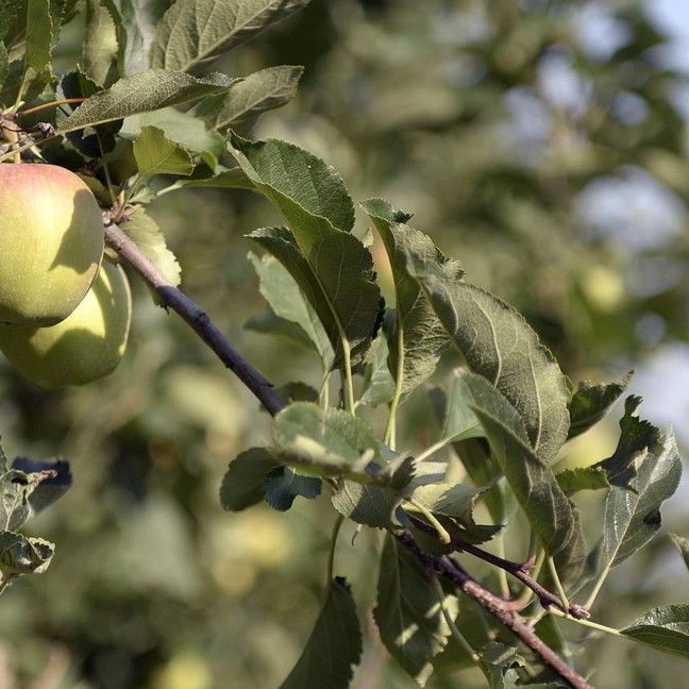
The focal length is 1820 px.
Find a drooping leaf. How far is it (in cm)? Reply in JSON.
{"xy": [530, 479], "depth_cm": 75.1}
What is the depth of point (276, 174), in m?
0.787
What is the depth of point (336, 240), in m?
0.786
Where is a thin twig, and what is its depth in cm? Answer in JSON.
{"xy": [195, 319], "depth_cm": 80.9}
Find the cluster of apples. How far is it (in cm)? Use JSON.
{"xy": [2, 270], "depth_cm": 77.0}
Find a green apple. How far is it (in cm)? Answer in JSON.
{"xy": [18, 244], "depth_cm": 77.1}
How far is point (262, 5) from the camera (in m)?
0.844
